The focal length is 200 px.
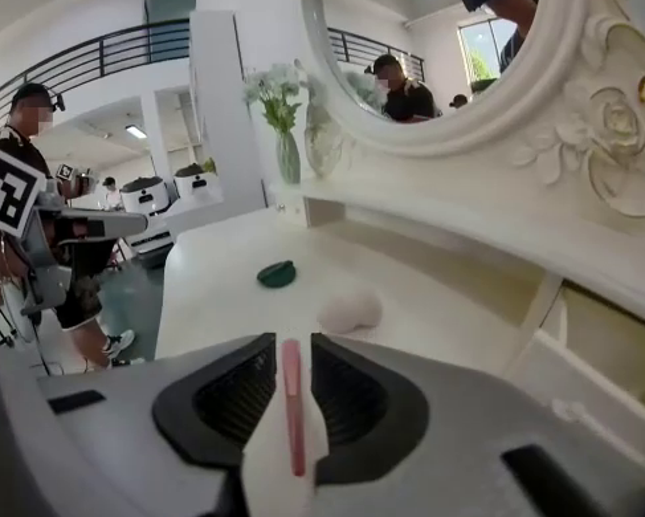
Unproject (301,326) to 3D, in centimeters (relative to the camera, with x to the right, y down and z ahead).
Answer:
(-2.0, 6.7, 19.1)

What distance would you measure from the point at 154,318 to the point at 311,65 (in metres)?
1.84

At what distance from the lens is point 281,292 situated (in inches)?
9.46

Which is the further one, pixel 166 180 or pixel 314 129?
pixel 166 180

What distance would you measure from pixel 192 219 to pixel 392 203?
105.2 cm

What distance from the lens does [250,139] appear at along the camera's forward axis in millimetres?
929

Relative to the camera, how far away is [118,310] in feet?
4.19

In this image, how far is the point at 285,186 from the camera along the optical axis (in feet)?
1.46

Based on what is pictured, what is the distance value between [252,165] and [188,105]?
3.07 meters

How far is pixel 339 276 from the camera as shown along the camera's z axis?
26.1 centimetres

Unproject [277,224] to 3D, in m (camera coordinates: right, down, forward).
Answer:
(-0.110, -0.083, 0.474)

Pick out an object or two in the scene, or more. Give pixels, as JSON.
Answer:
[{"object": "slim pink makeup stick", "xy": [294, 414]}]

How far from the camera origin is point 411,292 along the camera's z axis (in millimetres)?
221

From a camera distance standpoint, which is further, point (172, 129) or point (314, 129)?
point (172, 129)

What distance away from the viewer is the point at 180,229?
89.6cm

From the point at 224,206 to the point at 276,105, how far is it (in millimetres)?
806

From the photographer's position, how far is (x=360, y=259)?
294 millimetres

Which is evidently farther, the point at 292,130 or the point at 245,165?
the point at 245,165
